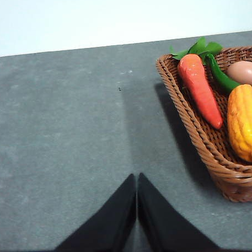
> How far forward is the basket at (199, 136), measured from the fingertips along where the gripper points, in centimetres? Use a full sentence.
Along where the gripper points, the separation between its tips and the basket at (199, 136) is 11.5 centimetres.
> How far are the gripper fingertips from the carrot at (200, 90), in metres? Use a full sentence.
From the end effector fingertips to the carrot at (200, 90) it is 0.263 metres.
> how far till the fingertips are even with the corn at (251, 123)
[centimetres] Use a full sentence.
Depth-wise, along the approach, the corn at (251, 123) lies in front of the fingers by 14.1 centimetres.
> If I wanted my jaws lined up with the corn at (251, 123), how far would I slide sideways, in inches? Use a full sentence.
With respect to the gripper tips, the lateral displacement of the corn at (251, 123) is 4.7 inches right.
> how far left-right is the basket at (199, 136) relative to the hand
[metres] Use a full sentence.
Relative to the jaws, the side-to-side position of the basket at (199, 136) is 0.059 metres right.
